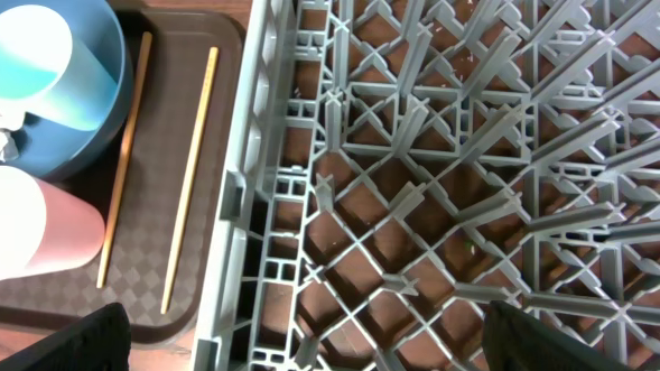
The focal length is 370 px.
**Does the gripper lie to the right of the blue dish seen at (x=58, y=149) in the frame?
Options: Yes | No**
Yes

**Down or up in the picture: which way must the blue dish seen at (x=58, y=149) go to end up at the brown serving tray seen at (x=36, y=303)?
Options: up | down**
down

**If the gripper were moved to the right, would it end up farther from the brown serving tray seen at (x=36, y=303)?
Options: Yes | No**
Yes

